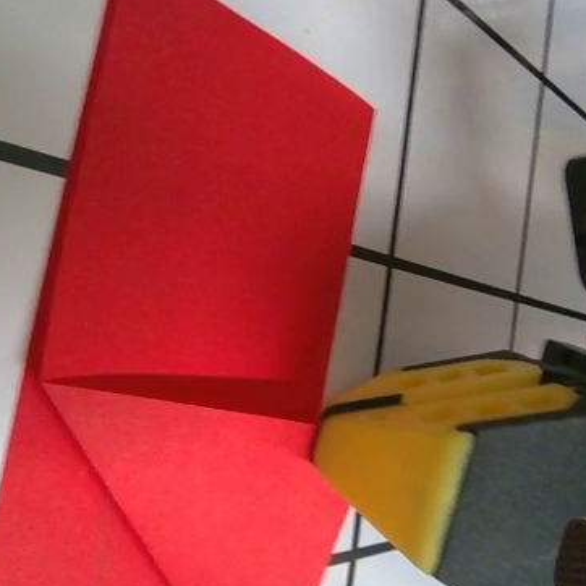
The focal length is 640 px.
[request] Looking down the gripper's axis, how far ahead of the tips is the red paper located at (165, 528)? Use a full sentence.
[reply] Along where the gripper points, the separation between its tips and the red paper located at (165, 528) is 5.1 cm.
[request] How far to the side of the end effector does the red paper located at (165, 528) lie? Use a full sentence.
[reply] To line the gripper up with the red paper located at (165, 528), it needs to move 2.0 cm left.
